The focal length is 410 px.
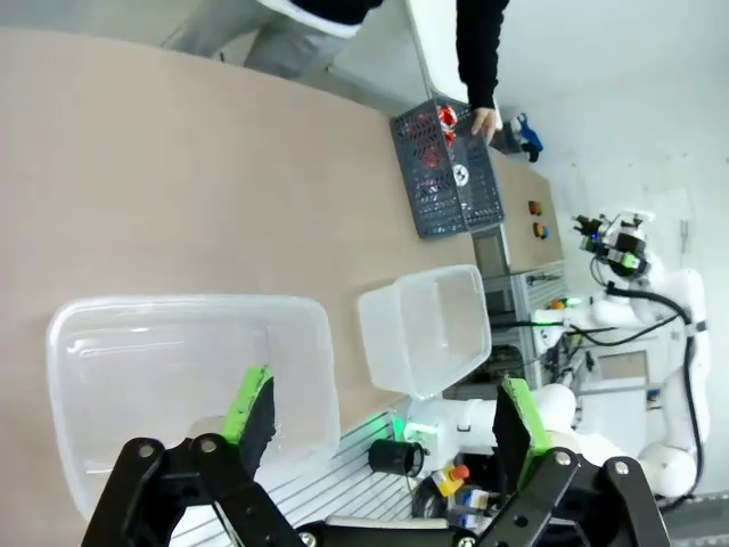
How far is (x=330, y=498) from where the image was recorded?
2.522 feet

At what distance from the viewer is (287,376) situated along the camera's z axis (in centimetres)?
57.9

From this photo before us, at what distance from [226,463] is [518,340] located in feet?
6.087

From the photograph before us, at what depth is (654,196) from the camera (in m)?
2.122

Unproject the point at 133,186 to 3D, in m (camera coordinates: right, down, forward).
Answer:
(-0.280, -0.113, 0.440)

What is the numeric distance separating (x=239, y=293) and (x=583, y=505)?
50.5 cm

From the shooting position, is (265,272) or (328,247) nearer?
(265,272)

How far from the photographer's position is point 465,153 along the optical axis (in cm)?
93.6

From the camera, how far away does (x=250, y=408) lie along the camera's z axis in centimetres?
12.0

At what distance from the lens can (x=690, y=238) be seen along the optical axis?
200.2 cm

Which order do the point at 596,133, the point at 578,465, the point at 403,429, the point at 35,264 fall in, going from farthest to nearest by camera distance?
the point at 596,133
the point at 403,429
the point at 35,264
the point at 578,465

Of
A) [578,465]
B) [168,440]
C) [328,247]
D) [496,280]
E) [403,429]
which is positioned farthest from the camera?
[496,280]

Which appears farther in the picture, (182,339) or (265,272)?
(265,272)

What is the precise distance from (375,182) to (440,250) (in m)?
0.250

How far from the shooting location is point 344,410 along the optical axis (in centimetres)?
65.3

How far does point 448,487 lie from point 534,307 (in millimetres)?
1065

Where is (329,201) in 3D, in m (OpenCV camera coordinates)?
(-0.059, -0.135, 0.701)

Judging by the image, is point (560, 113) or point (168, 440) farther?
point (560, 113)

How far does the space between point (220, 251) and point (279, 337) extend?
0.490 ft

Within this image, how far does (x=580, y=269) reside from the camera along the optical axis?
2326 millimetres

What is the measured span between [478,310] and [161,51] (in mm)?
923

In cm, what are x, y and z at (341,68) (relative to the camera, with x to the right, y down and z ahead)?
(-13.6, -123.6, 221.0)

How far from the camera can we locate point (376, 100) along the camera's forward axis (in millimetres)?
2398
